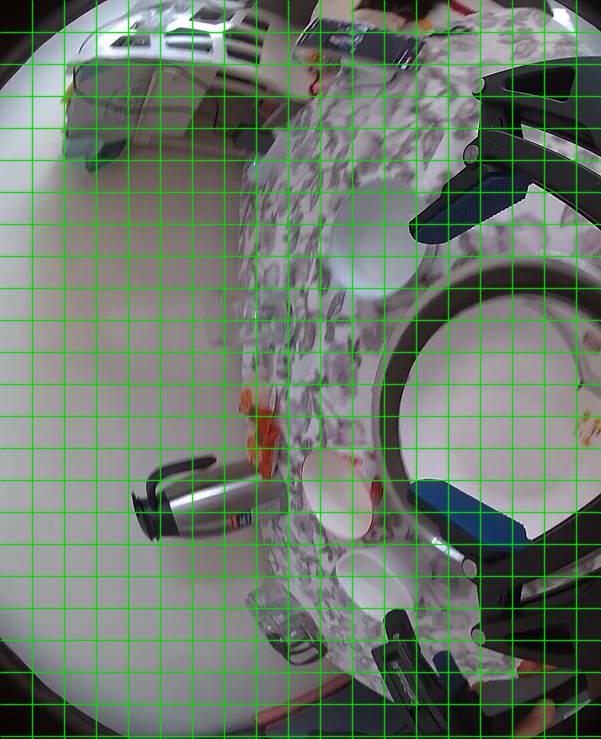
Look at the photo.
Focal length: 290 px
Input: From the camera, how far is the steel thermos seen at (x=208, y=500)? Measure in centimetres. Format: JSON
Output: {"answer_cm": 40.5}
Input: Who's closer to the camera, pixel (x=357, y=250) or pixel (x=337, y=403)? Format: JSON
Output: {"answer": "pixel (x=357, y=250)"}
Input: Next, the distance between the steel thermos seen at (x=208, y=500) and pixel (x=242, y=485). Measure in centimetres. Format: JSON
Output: {"answer_cm": 6.8}
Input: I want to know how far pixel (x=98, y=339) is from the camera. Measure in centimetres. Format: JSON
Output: {"answer_cm": 40.9}
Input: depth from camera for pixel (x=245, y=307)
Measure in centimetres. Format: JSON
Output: {"answer_cm": 35.4}
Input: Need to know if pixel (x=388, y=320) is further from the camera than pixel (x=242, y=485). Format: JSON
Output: {"answer": false}
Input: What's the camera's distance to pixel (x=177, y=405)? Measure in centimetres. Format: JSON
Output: {"answer_cm": 51.1}
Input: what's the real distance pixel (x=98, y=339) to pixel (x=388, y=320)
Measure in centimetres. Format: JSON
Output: {"answer_cm": 51.0}
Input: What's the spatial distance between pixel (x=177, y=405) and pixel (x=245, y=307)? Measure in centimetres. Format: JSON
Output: {"answer_cm": 29.3}
